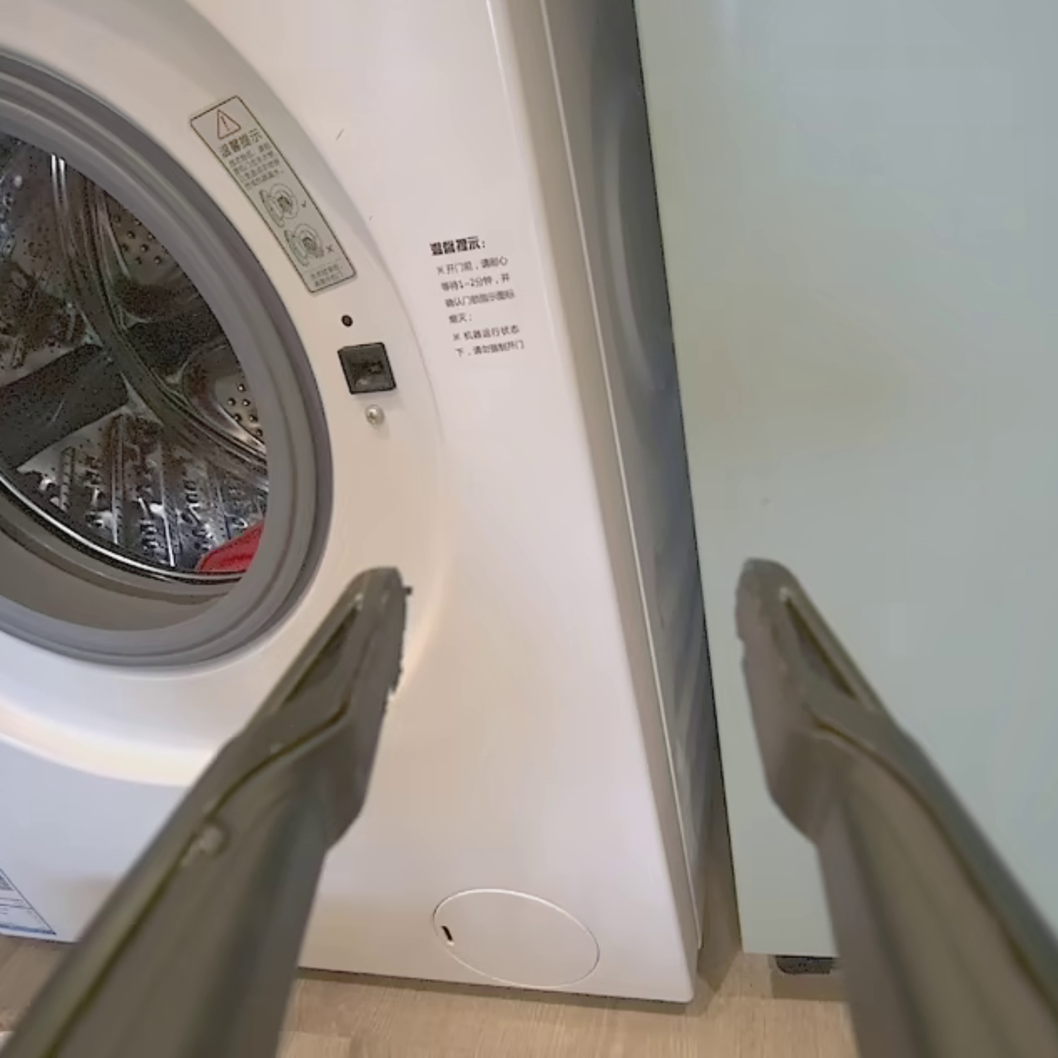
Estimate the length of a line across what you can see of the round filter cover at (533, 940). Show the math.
Physical size ~ 10.6 cm
Endpoints: (438, 931), (596, 946)
Apparent size = sqrt((596 - 438)**2 + (946 - 931)**2) = 159 px
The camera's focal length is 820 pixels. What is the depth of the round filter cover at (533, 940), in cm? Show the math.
Distance from the camera = focal length * physical size / apparent size = 820 * 10.6 / 159 = 54.7 cm
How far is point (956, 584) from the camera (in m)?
0.354
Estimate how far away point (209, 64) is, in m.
0.312
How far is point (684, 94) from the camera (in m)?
0.280
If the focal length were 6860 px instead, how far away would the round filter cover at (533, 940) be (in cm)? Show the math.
Distance from the camera = focal length * physical size / apparent size = 6860 * 10.6 / 159 = 457.3 cm
